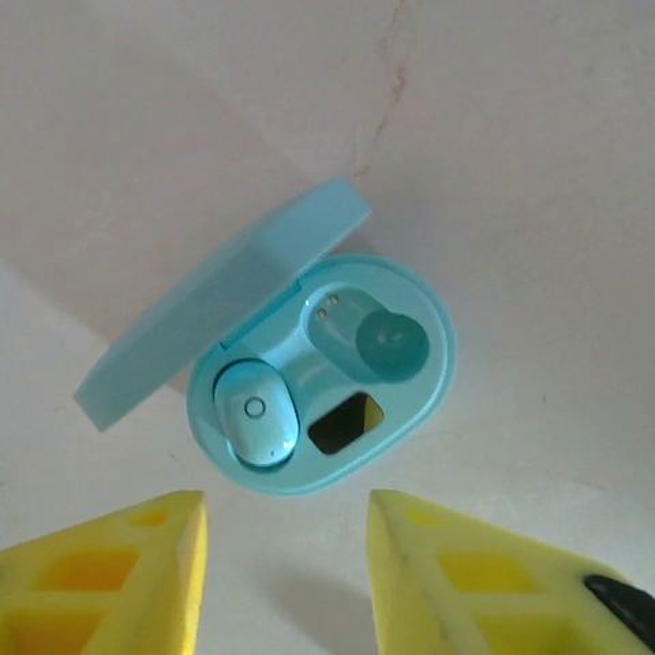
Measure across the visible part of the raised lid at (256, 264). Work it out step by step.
Actual size ≈ 5.5 cm
Edge pixels: (80, 405), (352, 189)
Apparent size = sqrt((352 - 80)^2 + (405 - 189)^2) = 347 px
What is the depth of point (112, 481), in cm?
14.0
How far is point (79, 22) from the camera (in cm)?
11.9
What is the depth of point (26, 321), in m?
0.135
